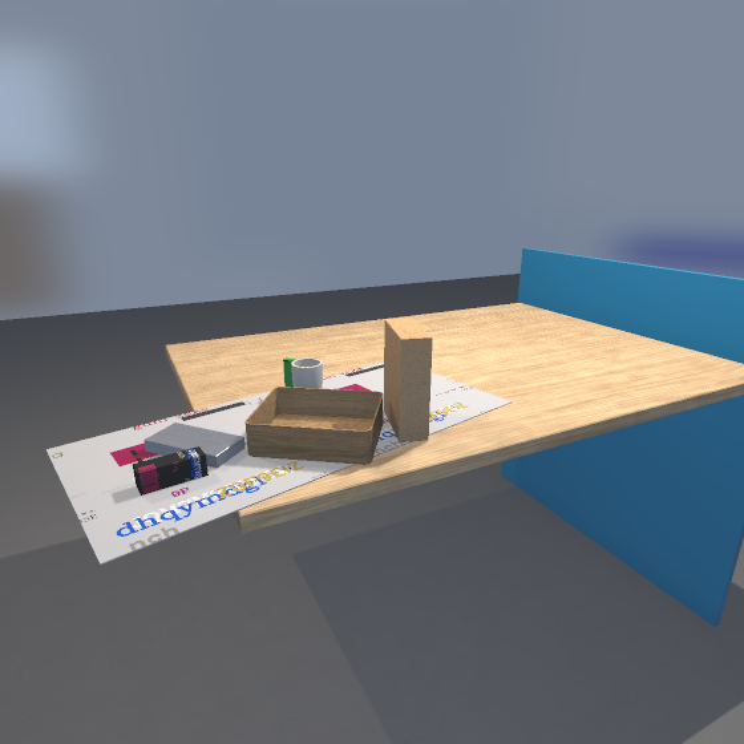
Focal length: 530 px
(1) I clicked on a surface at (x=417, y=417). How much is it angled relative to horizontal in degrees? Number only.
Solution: 90
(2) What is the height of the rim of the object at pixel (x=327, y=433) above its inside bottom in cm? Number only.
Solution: 5.0
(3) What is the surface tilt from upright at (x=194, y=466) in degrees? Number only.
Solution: 0
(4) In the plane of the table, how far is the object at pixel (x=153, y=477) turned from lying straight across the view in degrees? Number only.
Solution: 35
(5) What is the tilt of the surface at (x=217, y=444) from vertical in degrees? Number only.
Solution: 89
